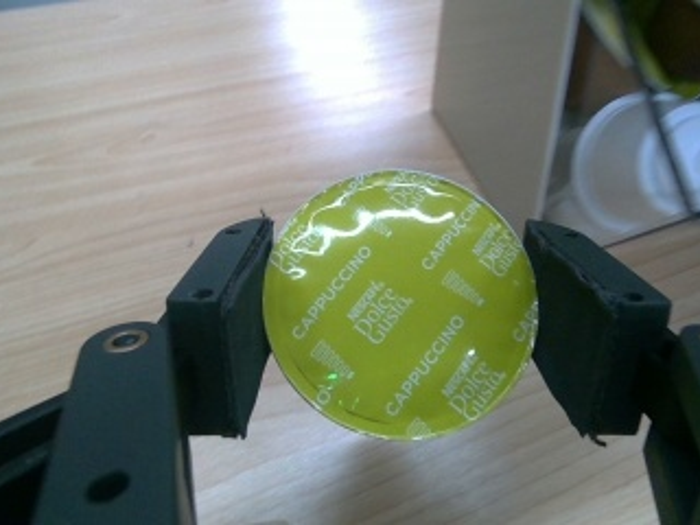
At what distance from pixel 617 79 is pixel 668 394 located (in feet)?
0.439

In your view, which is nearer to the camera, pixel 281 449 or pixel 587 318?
pixel 587 318

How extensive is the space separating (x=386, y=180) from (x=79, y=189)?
0.222 metres

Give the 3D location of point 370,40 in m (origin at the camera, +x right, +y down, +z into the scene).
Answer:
(0.015, -0.157, 0.335)

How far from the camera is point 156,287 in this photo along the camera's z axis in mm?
213

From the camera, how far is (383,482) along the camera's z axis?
16.0cm

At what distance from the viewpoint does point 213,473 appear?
0.165 meters

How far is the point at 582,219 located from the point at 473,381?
0.127 m

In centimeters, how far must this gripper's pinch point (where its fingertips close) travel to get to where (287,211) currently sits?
13.8

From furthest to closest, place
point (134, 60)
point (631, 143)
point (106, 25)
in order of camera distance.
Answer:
point (106, 25), point (134, 60), point (631, 143)

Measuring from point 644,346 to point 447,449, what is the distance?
4.46 inches

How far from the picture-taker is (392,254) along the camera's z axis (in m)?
0.083

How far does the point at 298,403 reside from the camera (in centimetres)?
17.8

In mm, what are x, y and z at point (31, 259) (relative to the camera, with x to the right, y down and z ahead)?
(-149, -1, 226)

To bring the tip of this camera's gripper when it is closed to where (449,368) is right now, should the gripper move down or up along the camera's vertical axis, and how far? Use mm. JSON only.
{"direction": "down", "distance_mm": 22}

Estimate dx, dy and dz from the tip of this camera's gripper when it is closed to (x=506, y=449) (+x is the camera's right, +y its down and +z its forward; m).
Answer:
(0.046, 0.070, 0.057)

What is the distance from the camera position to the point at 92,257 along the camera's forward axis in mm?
225

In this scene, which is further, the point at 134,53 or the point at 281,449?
the point at 134,53

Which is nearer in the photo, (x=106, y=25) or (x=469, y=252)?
(x=469, y=252)

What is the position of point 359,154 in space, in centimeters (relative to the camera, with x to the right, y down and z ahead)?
(0.6, -5.9, 26.1)

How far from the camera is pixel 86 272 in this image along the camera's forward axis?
22.0 cm

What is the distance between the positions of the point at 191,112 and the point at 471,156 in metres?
0.170

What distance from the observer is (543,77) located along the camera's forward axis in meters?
0.169

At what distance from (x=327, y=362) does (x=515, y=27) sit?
0.162 m

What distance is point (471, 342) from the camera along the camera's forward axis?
0.264 feet

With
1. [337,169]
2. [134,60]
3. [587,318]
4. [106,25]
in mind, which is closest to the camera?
[587,318]

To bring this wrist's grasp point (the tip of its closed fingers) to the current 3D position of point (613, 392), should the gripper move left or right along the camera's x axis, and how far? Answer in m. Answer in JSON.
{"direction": "right", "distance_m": 0.030}
